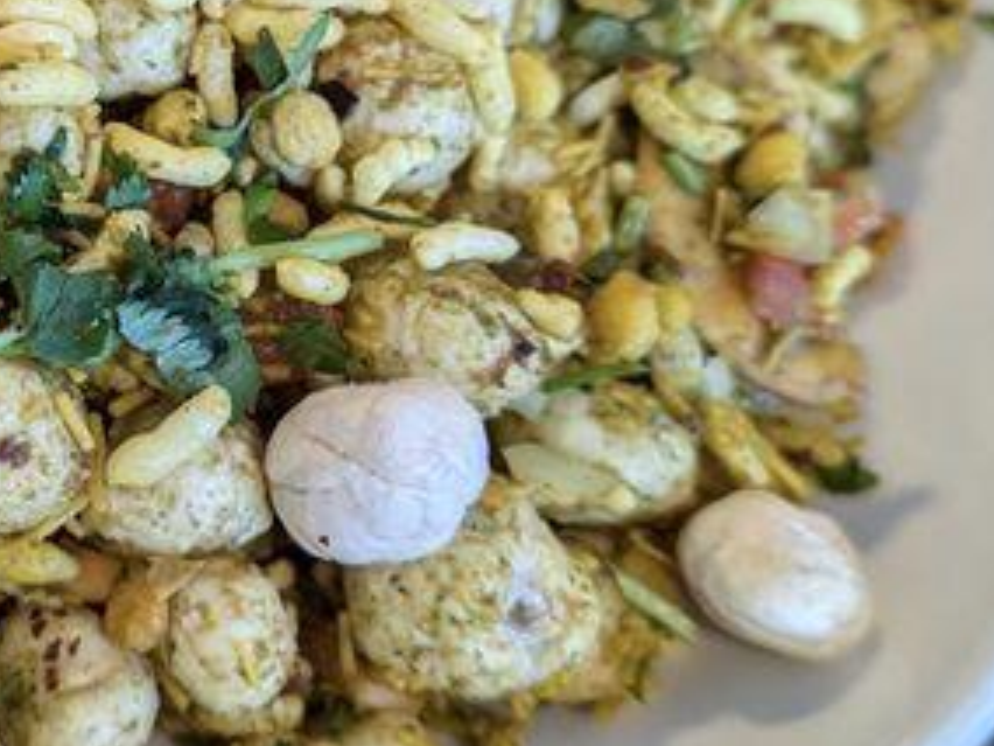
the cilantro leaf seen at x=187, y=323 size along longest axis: 1.8 cm
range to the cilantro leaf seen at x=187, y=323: 22.5 cm
